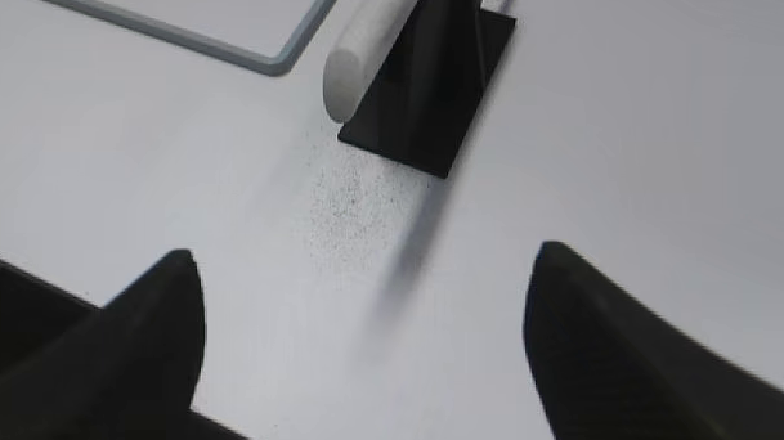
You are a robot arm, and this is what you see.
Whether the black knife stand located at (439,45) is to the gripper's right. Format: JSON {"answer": true}
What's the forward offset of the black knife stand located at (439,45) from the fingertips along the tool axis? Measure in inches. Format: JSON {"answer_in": 11.2}
